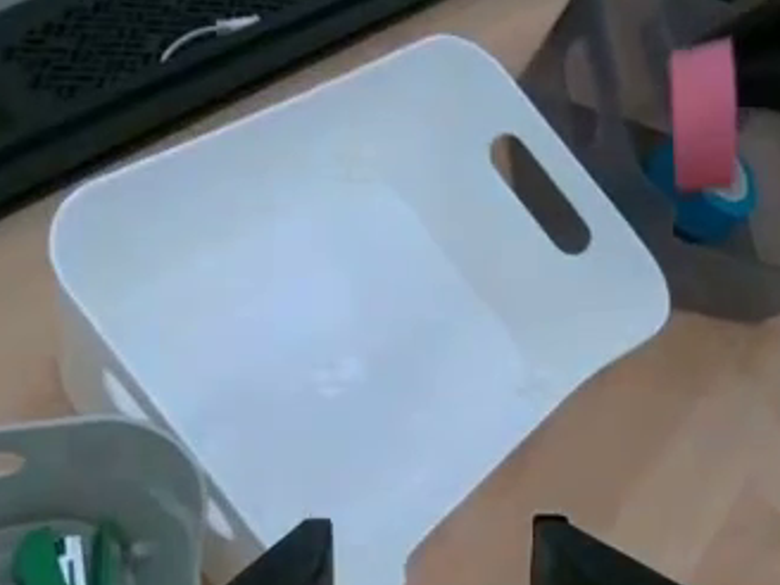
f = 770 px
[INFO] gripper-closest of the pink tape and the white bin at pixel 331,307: the white bin
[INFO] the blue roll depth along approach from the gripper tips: 13.4 inches
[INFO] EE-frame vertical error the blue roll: up by 0.6 inches
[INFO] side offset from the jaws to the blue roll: right by 7.4 inches
